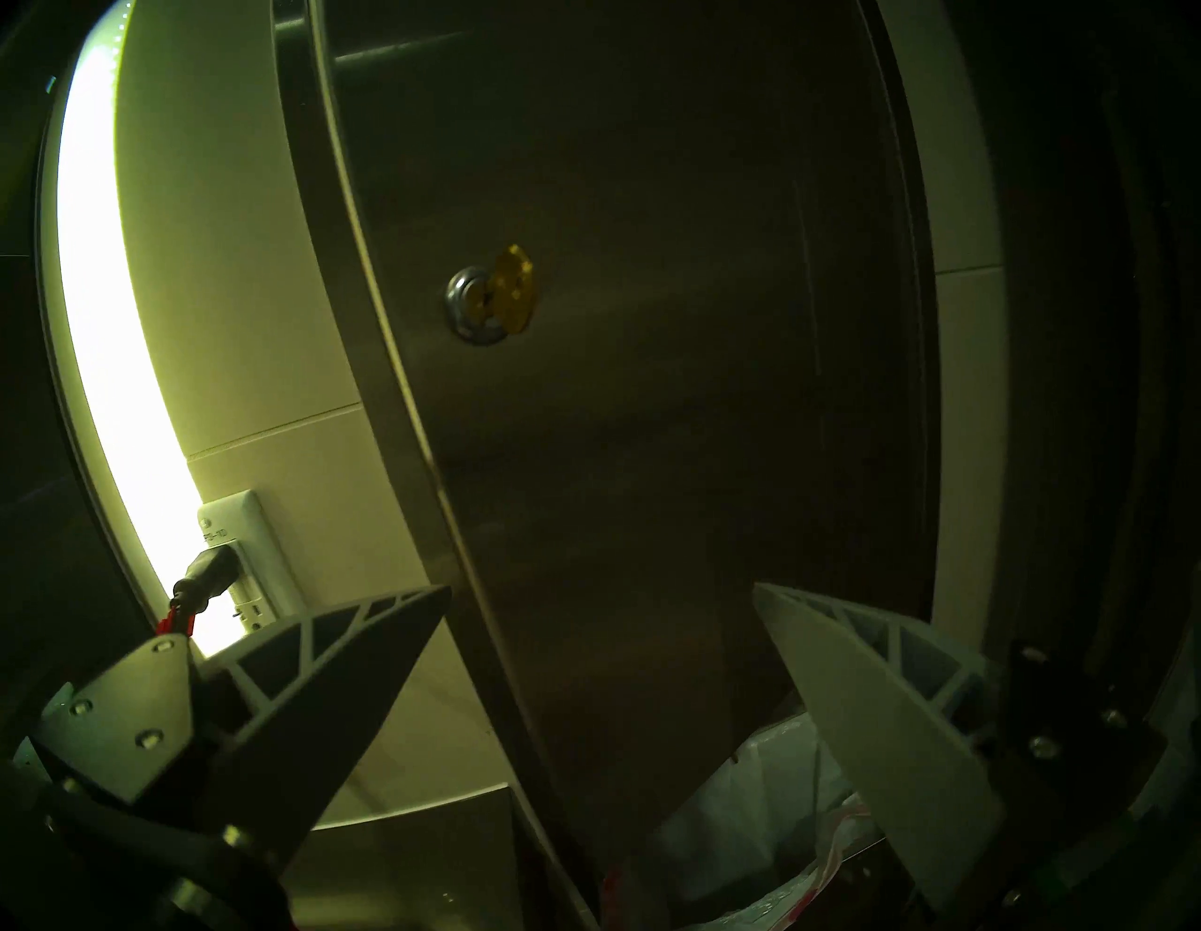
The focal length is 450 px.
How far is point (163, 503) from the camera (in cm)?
25.0
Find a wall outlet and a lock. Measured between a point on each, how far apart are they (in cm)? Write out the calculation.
Wall outlet: at (264, 593), depth ≈ 27.5 cm
Lock: at (490, 305), depth ≈ 27.6 cm
Offset across the image ≈ 23.9 cm
Depth offset = 27.6 - 27.5 = 0.1 cm
Total distance = √(offset across the image² + depth offset²) = √(23.9² + 0.1²) = 23.9 cm
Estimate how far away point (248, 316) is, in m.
0.250
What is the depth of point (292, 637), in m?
0.075
